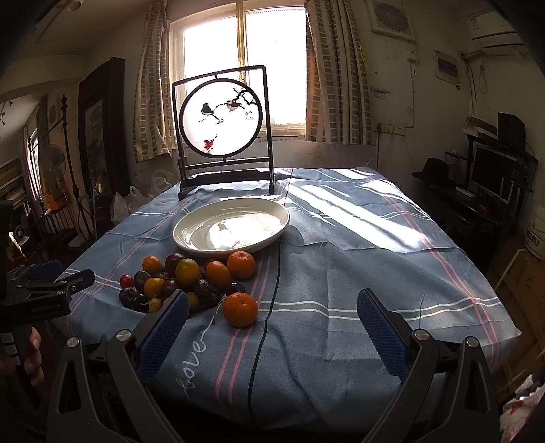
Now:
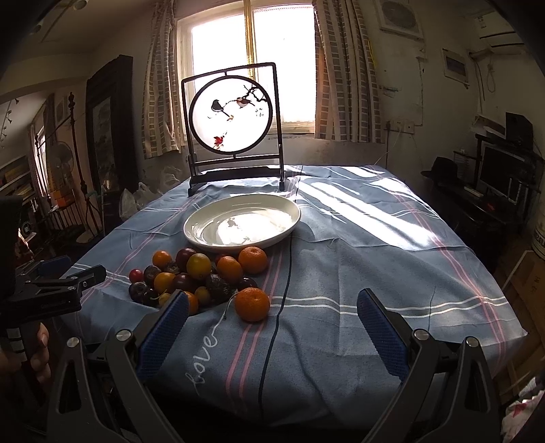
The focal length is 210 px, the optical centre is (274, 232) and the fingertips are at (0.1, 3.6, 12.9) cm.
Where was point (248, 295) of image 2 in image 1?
[236, 300]
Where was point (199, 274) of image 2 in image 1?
[188, 279]
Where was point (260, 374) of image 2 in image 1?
[249, 379]
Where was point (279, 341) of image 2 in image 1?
[267, 346]
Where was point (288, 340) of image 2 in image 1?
[276, 345]
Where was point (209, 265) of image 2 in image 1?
[197, 270]
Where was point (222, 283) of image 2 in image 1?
[211, 288]
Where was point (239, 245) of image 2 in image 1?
[227, 250]
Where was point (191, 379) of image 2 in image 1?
[181, 384]
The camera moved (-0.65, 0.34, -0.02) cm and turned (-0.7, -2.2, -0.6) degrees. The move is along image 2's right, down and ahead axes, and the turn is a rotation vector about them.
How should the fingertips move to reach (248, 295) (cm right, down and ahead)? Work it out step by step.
In image 1: (236, 300)
Lens distortion: small
With the camera's turn undone = (236, 300) rotated by (0.7, 2.2, 0.6) degrees = (244, 296)
Disparity in x = 244 - 248 = -4 px, too small to triangulate
Depth: about 24.7 cm
Right of the camera: about -3.1 cm
Down from the camera: about 7.7 cm
Offset = (right, down, depth) - fingertips = (-3.1, 7.7, 24.7) - (0.1, 3.6, 12.9) = (-3.2, 4.1, 11.8) cm
Would the fingertips close on that exact spot? no
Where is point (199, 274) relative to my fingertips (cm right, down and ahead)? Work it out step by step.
In image 1: (188, 279)
Lens distortion: small
With the camera's turn undone = (188, 279) rotated by (0.7, 2.2, 0.6) degrees = (197, 275)
Disparity in x = 197 - 199 = -2 px, too small to triangulate
Depth: about 27.9 cm
Right of the camera: about -10.5 cm
Down from the camera: about 5.9 cm
Offset = (right, down, depth) - fingertips = (-10.5, 5.9, 27.9) - (0.1, 3.6, 12.9) = (-10.6, 2.3, 15.0) cm
Would the fingertips close on that exact spot? no
